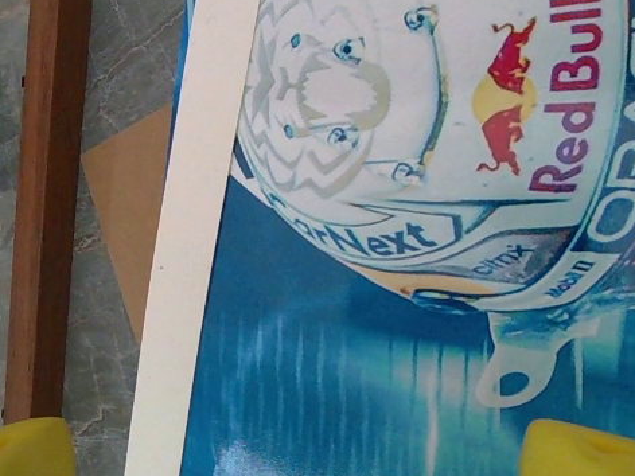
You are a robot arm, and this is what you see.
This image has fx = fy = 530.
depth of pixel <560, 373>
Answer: 14.2 cm
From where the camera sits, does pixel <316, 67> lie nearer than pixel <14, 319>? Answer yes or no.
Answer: yes
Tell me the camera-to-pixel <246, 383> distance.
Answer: 17.8 cm
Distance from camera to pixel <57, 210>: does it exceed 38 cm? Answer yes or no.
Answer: no
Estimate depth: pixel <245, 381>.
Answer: 17.8 cm
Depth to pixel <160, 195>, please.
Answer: 18.9 cm
